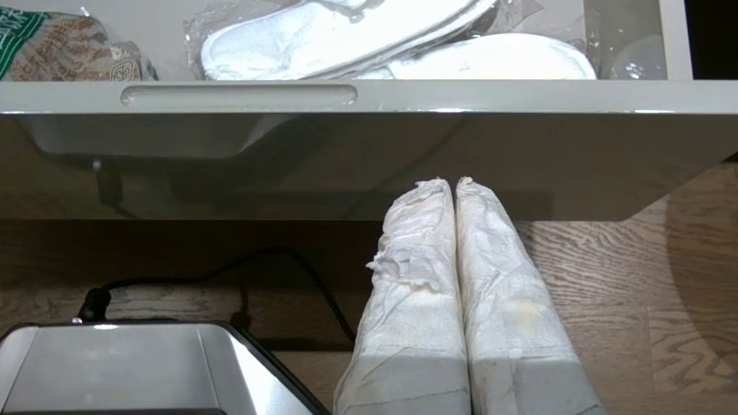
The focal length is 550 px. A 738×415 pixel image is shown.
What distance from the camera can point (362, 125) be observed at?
0.953ft

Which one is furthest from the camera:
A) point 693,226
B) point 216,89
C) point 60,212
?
point 693,226

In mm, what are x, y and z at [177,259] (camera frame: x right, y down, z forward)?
(-297, 83, 880)

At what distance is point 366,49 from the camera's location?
1.515ft

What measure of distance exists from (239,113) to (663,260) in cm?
72.7

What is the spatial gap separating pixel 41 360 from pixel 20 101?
41.9 centimetres

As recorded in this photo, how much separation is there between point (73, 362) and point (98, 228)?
0.35m

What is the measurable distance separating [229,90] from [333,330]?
59.2 cm

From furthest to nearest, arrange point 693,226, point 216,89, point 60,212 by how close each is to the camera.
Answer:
point 693,226, point 60,212, point 216,89

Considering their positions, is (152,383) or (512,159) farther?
(152,383)

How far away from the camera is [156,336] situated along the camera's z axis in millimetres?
598

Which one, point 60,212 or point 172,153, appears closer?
point 172,153

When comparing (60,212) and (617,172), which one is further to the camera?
(60,212)

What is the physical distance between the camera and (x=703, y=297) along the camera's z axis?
2.526 feet

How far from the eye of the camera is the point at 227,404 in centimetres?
57.6

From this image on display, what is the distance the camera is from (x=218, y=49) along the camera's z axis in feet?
1.55

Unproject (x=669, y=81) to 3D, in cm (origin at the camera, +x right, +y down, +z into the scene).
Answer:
(15.2, -6.3, 26.8)

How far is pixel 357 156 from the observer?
0.33 metres

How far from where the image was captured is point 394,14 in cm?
46.6

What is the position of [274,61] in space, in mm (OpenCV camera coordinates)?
(-76, -119, 463)

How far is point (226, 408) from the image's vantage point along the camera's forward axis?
0.57 meters

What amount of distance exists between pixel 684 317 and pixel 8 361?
2.849 feet

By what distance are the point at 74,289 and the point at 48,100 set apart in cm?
68.2
